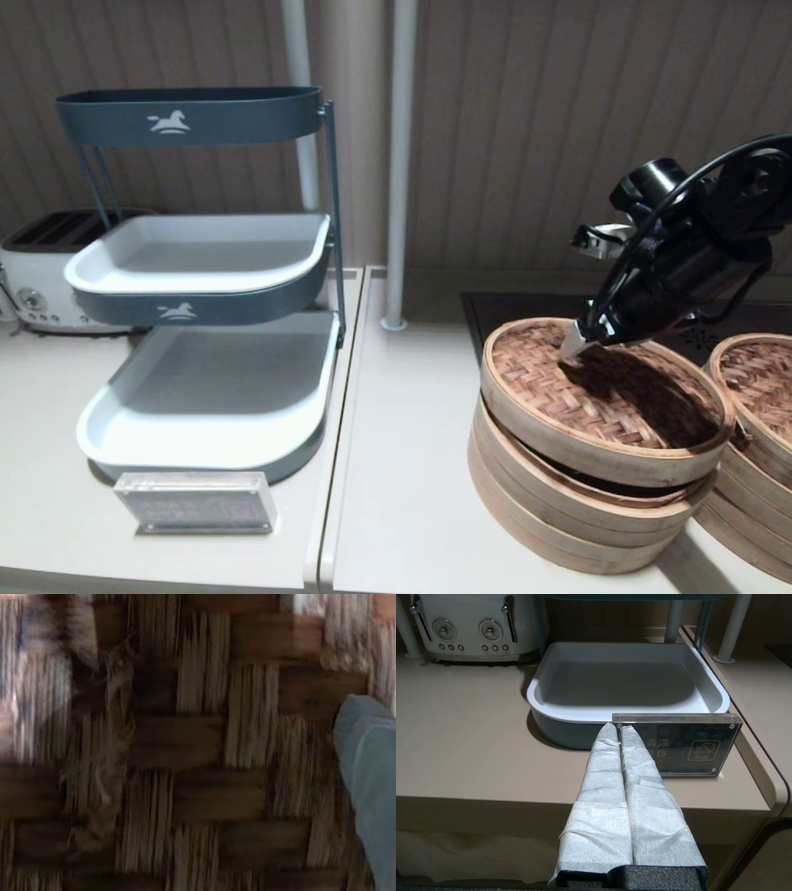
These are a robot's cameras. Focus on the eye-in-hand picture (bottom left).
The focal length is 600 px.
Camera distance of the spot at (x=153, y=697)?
Depth: 15.3 cm.

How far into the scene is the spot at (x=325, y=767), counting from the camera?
Its depth is about 16.9 cm.

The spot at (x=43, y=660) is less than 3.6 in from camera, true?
no

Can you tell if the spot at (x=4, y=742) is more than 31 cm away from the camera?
no

